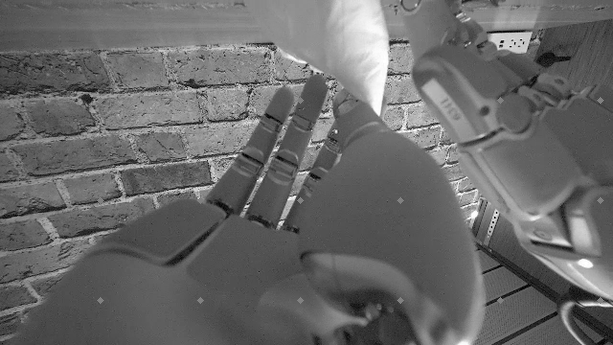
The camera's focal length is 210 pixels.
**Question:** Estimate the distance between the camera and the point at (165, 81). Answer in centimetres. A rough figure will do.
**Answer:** The range from the camera to the point at (165, 81) is 42 cm.

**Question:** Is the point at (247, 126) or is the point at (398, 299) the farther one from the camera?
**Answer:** Depth comparison of the point at (247, 126) and the point at (398, 299): the farther is the point at (247, 126).

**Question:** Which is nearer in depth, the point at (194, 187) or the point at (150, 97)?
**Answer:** Looking at the point at (194, 187) and the point at (150, 97), what sits nearer the lens is the point at (150, 97).

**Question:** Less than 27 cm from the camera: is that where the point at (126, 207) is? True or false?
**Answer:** False.

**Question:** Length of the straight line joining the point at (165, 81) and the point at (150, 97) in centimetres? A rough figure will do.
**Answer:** As the crow flies, the point at (165, 81) to the point at (150, 97) is 4 cm.

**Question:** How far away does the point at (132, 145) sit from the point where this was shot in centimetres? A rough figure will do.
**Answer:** The point at (132, 145) sits 44 cm from the camera.

